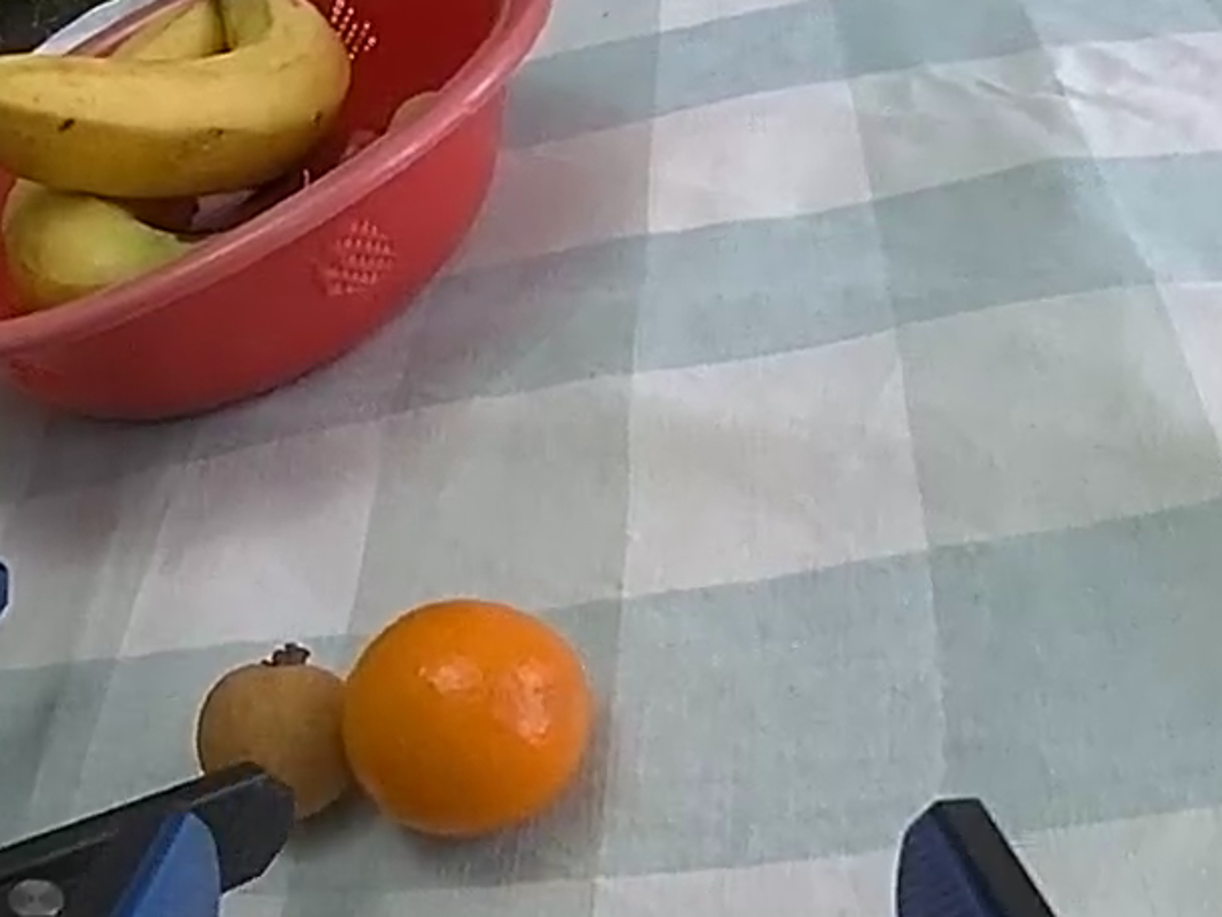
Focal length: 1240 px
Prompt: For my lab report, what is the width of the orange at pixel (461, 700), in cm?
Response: 3.7 centimeters.

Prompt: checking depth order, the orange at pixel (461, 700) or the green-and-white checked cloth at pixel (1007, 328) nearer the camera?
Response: The orange.

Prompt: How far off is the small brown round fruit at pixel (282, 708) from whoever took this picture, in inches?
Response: 7.6 inches.

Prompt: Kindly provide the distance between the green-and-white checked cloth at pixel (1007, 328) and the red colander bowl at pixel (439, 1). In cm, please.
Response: 18.8 centimeters.

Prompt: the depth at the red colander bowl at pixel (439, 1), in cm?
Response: 32.5 centimeters.

